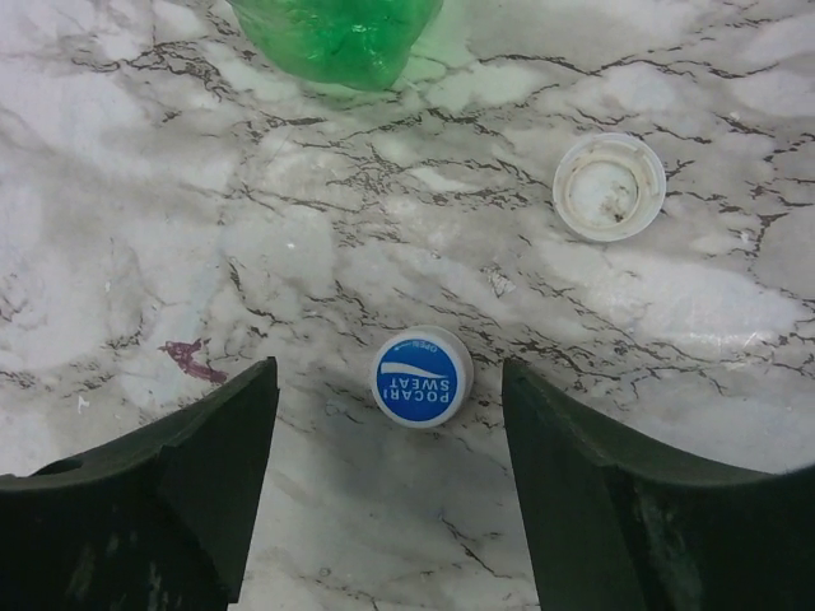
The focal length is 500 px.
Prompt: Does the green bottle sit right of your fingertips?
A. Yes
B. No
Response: B.

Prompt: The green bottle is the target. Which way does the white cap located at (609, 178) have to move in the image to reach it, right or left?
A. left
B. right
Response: A.

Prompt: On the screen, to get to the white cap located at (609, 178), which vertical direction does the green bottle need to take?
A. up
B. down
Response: B.

